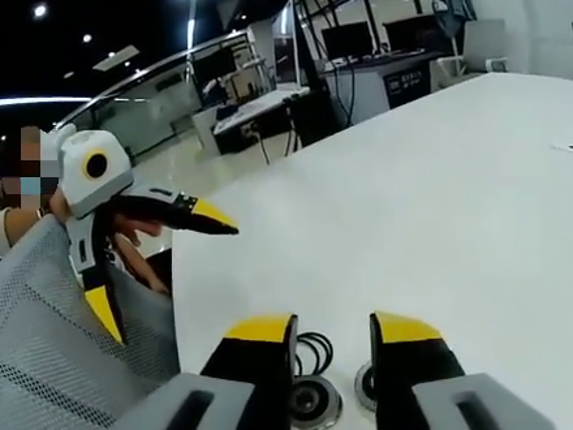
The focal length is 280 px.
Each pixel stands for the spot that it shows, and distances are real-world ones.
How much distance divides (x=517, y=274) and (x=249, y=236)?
1.088 ft

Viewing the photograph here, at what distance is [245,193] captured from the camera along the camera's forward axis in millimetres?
527

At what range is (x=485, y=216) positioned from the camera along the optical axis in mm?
243

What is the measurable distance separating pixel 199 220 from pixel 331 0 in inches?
187.07

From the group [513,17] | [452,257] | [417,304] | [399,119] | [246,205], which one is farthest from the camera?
[513,17]

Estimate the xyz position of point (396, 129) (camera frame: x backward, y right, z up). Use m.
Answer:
(-0.542, 0.236, 0.183)

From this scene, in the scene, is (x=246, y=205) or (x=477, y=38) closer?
(x=246, y=205)

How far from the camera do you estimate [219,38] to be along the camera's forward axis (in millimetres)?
4051

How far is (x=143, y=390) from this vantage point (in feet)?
0.662

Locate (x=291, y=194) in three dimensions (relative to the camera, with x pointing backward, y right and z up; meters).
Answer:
(-0.455, 0.007, 0.033)

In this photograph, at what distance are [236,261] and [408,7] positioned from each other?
3749 mm

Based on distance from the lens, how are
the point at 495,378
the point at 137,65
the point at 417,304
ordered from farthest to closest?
1. the point at 137,65
2. the point at 417,304
3. the point at 495,378

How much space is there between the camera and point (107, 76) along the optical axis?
12.817ft

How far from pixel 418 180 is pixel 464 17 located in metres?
2.264

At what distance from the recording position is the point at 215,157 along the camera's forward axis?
362.7 cm

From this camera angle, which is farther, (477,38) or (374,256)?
(477,38)

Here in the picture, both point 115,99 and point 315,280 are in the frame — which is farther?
point 115,99

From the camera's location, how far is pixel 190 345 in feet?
0.831

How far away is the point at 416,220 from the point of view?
11.32 inches

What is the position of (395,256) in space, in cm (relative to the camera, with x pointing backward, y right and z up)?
(-25.9, 10.7, -4.3)

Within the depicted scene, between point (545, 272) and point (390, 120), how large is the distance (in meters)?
0.535

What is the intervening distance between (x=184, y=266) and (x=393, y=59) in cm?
222.2

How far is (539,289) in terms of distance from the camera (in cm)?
14.9
